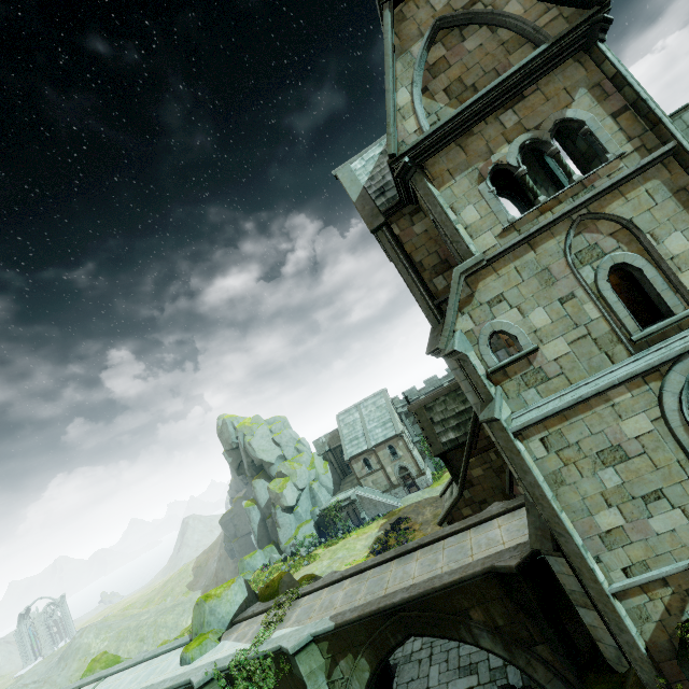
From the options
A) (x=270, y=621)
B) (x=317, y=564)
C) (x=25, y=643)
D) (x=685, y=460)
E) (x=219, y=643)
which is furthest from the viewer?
(x=25, y=643)

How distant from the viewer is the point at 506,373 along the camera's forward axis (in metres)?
9.95

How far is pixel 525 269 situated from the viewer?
988 cm

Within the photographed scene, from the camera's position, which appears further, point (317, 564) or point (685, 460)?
point (317, 564)

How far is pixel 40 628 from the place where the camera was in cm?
7450

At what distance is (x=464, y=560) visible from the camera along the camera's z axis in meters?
13.4

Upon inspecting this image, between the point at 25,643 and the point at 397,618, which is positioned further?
the point at 25,643

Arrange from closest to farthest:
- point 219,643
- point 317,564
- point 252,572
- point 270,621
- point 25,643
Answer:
point 270,621 < point 219,643 < point 317,564 < point 252,572 < point 25,643

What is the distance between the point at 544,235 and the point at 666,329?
392 centimetres

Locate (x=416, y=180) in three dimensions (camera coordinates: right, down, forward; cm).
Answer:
(226, -519, 1089)

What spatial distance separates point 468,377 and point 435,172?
641 centimetres

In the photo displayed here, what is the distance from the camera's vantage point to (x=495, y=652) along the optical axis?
1174cm

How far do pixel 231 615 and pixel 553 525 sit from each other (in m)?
18.3

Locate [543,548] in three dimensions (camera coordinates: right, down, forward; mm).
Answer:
(6248, 6417, 10836)

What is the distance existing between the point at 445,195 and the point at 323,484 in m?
45.8

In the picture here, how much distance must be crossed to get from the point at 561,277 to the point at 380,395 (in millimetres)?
41015

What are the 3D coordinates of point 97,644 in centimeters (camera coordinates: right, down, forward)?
(-4270, 5181, 5953)

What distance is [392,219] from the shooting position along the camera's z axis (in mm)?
13539

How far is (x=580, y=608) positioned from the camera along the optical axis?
35.4 feet

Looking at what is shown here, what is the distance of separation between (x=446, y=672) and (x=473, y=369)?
14.6 meters

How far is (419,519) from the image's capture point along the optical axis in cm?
3553

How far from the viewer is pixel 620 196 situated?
30.3ft

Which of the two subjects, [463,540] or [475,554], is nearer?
[475,554]
